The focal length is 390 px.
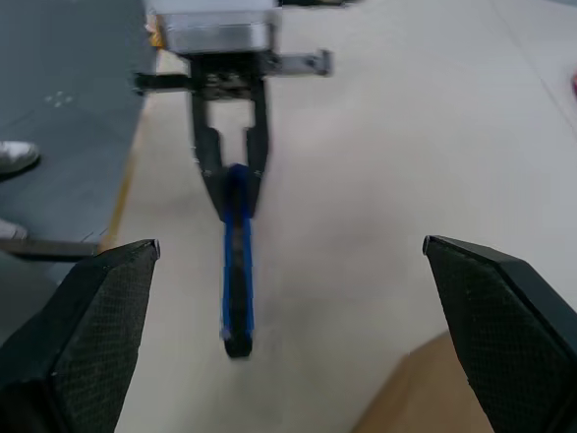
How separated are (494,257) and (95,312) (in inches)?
2.99

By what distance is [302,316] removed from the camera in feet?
0.702

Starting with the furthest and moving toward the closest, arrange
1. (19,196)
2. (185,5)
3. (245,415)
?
(19,196), (245,415), (185,5)

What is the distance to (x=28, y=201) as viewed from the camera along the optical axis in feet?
2.987

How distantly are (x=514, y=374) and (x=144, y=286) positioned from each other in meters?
0.079

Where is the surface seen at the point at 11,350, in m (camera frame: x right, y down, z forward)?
(-0.041, 0.020, 0.056)

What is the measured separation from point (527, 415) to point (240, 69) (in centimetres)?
16.5

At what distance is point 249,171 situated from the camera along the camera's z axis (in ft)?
0.661

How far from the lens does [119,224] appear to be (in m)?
0.234

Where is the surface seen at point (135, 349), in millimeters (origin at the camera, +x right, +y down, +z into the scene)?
(-34, 30, 86)

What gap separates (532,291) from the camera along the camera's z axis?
68 mm

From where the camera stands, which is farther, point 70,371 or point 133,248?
point 133,248

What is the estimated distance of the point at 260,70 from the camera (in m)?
0.185

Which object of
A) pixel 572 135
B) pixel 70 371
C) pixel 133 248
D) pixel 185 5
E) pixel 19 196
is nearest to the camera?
pixel 70 371

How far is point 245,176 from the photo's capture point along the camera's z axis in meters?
0.206

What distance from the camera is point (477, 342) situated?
3.11 inches

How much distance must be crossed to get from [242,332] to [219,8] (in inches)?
5.47

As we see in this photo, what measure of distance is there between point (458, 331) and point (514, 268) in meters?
0.021

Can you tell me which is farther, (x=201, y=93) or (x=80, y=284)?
(x=201, y=93)

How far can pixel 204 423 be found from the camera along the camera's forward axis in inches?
7.06

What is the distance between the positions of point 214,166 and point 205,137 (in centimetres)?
1.6

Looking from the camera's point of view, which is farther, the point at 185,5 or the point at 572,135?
the point at 572,135

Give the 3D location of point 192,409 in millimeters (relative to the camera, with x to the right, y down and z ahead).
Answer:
(-46, 91, 181)
